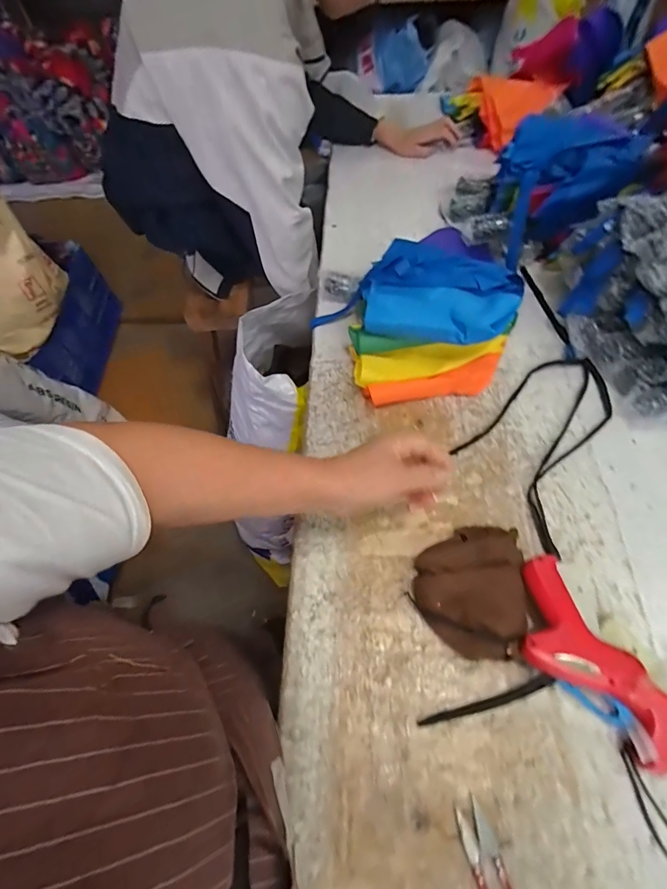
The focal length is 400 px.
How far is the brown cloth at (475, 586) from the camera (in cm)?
41.4
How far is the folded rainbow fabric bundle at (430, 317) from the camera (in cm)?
56.8
